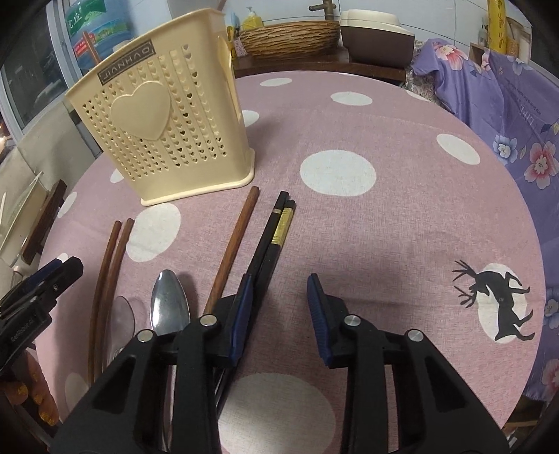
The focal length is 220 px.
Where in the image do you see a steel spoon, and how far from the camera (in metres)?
(169, 304), 0.115 metres

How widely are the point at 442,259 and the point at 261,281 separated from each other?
0.430 ft

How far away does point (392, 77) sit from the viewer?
1.522ft

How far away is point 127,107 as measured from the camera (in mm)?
113

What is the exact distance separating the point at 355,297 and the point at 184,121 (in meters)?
0.170

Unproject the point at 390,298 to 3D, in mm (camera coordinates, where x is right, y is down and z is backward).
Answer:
(69, 45, -116)

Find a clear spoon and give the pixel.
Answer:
(122, 317)

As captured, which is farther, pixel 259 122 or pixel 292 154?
pixel 259 122

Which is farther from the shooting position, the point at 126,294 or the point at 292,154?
the point at 292,154

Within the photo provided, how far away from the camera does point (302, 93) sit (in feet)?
1.069

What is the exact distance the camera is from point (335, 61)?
0.497 meters

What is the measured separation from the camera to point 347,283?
127 mm

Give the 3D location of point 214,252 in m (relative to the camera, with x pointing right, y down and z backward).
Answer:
(-0.049, 0.020, -0.155)

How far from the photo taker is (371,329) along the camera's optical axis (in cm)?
7.1

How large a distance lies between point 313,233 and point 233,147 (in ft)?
0.307

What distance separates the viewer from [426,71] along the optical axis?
380 millimetres

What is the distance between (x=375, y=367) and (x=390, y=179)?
0.166 m

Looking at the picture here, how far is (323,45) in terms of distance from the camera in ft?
1.729

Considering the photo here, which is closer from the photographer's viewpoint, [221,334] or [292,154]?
[221,334]
